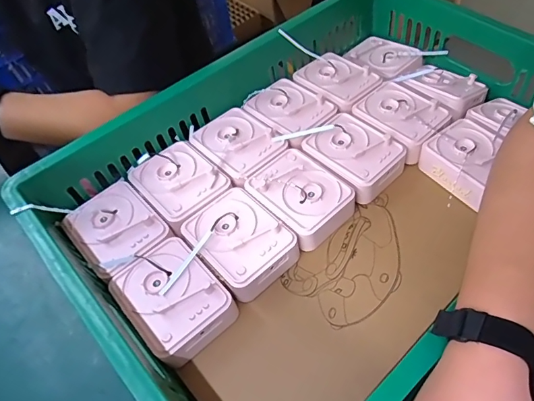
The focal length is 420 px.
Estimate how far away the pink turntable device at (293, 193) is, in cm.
55.9
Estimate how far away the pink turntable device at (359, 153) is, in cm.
59.7
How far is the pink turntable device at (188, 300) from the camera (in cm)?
48.2
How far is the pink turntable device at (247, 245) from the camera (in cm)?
52.0
